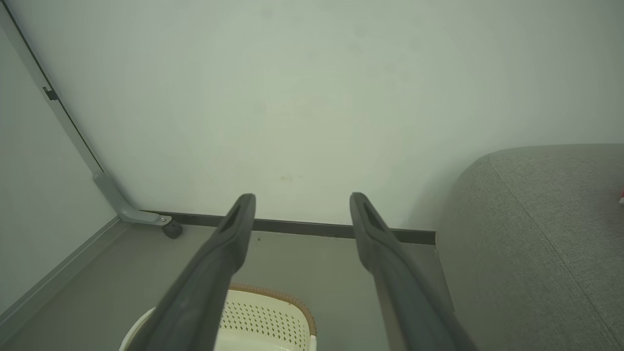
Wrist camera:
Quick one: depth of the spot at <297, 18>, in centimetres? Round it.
Roughly 42 cm.
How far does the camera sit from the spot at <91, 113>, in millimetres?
Roughly 645 mm.
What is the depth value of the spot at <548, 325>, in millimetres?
Roughly 203 mm.
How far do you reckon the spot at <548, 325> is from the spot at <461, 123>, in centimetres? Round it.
Roughly 37 cm.
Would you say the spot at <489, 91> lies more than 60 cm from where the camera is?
No.
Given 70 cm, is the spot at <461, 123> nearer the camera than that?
Yes.
